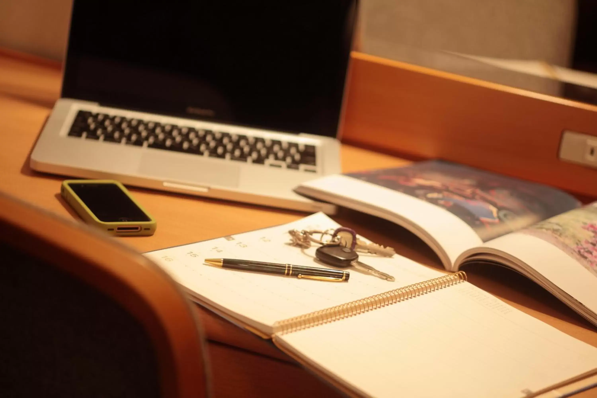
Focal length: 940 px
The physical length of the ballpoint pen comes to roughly 12.7 centimetres.
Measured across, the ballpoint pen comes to 0.8 centimetres.
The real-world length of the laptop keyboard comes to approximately 27.4 centimetres.
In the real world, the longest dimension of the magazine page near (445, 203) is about 29.5 centimetres.
